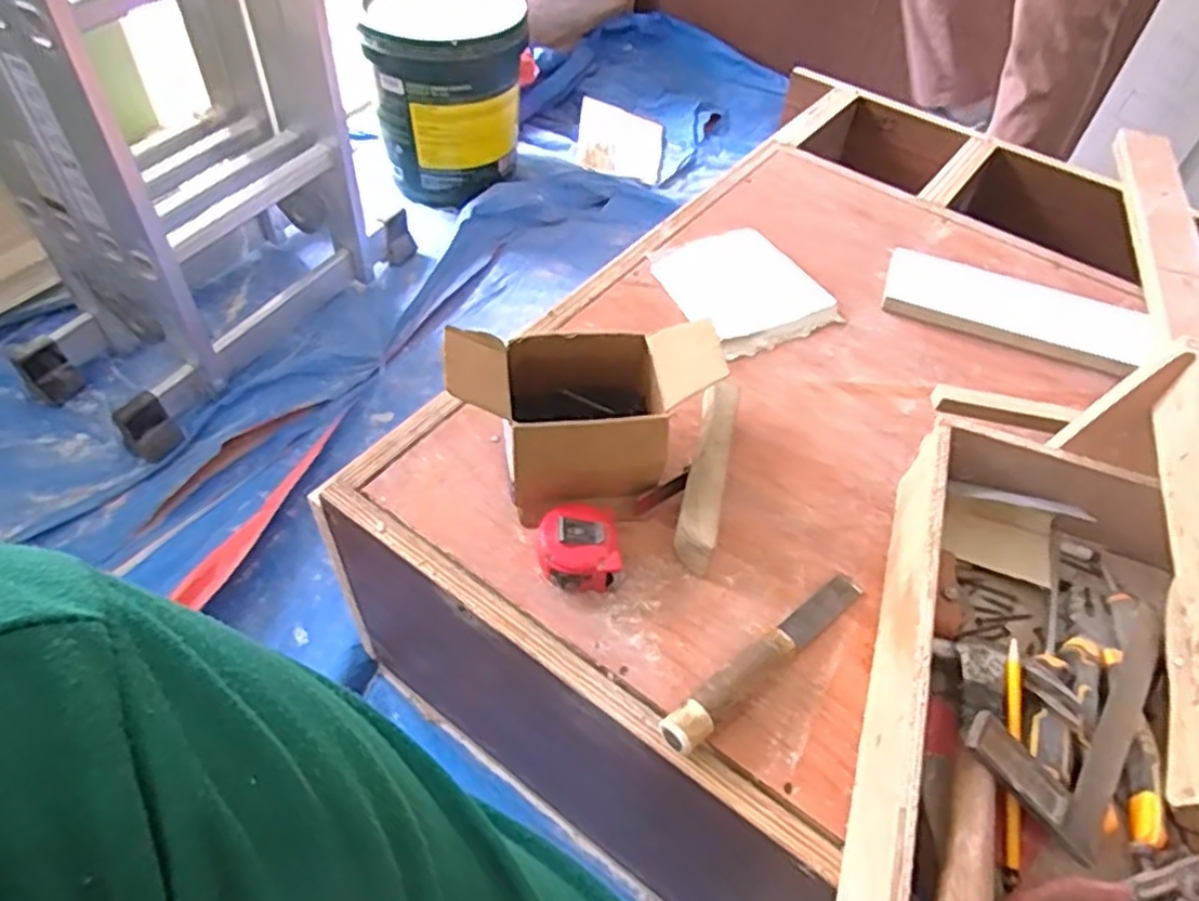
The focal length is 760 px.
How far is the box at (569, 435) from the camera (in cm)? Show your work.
Edges: (444, 375), (729, 375)
Physical span ≈ 22.9 cm
Span in pixels = 729 − 444 = 285 px
Distance from the camera = focal length × physical span ÷ span in pixels = 760 × 22.9 ÷ 285 = 61.1 cm
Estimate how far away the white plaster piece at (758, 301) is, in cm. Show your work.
Edges: (651, 259), (843, 321)
Physical span ≈ 22.0 cm
Span in pixels = √((843 − 651)² + (321 − 259)²) = 202 px
Distance from the camera = focal length × physical span ÷ span in pixels = 760 × 22.0 ÷ 202 = 82.8 cm
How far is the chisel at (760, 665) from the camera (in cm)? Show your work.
Edges: (668, 743), (851, 580)
Physical span ≈ 17.8 cm
Span in pixels = √((851 − 668)² + (743 − 580)²) = 245 px
Distance from the camera = focal length × physical span ÷ span in pixels = 760 × 17.8 ÷ 245 = 55.2 cm
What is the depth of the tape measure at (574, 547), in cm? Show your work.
Edges: (579, 503), (579, 590)
Physical span ≈ 6.8 cm
Span in pixels = 590 − 503 = 87 px
Distance from the camera = focal length × physical span ÷ span in pixels = 760 × 6.8 ÷ 87 = 59.4 cm
